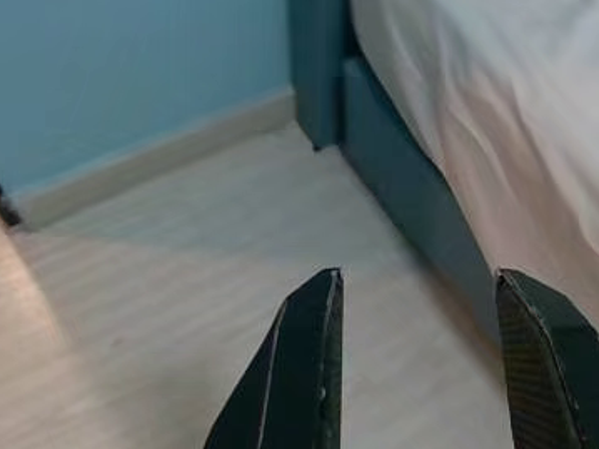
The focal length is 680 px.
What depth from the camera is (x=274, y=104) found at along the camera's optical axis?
1.007 meters

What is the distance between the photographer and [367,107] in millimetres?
817

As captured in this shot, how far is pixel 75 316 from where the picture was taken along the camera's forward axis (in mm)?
914

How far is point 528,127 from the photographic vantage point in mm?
521

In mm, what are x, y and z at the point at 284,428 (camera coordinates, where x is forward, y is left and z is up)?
(75, 1, -22)

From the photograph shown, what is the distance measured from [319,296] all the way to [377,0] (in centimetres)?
62.9

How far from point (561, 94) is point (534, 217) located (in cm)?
10.4

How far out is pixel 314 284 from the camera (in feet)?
0.334

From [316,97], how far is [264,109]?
0.114 metres

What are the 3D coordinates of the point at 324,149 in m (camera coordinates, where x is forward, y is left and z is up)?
(1.019, -0.041, 0.115)

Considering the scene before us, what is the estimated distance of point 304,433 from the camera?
0.074 meters

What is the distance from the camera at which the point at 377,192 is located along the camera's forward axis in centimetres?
92.9

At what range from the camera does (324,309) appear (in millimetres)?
93

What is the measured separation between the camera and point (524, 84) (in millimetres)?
530

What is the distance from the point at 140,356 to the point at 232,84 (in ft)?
1.258

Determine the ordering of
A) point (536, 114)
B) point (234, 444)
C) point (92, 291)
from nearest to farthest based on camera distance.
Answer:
point (234, 444)
point (536, 114)
point (92, 291)

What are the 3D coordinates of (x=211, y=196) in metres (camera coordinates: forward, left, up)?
(0.987, 0.124, 0.042)

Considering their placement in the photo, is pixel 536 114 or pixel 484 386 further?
pixel 484 386

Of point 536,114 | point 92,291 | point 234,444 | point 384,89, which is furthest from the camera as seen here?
point 92,291

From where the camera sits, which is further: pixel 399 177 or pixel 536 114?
pixel 399 177

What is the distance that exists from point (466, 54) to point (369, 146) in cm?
31.3

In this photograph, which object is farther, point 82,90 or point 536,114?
point 82,90
